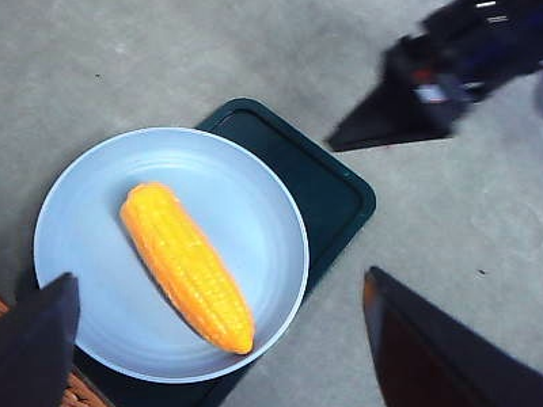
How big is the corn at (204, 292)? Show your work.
Actual size ≈ 14.1 cm
Edge pixels: (133, 188), (245, 352)
Size in pixels = √((245 - 133)² + (352 - 188)²) = 199 px
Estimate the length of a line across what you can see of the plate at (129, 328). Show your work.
Actual size ≈ 20.1 cm
Edge pixels: (104, 142), (243, 364)
Size in pixels = √((243 - 104)² + (364 - 142)²) = 262 px
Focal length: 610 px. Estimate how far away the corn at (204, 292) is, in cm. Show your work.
Distance from the camera = focal length · actual size / size in pixels = 610 · 14.1 / 199 = 43.2 cm
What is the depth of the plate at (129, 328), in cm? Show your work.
Distance from the camera = focal length · actual size / size in pixels = 610 · 20.1 / 262 = 46.8 cm
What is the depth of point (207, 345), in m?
0.441
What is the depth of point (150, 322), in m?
0.448
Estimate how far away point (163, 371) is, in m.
0.418
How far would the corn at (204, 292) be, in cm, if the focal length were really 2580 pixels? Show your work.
Distance from the camera = focal length · actual size / size in pixels = 2580 · 14.1 / 199 = 182.8 cm
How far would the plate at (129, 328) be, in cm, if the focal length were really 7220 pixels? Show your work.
Distance from the camera = focal length · actual size / size in pixels = 7220 · 20.1 / 262 = 553.9 cm
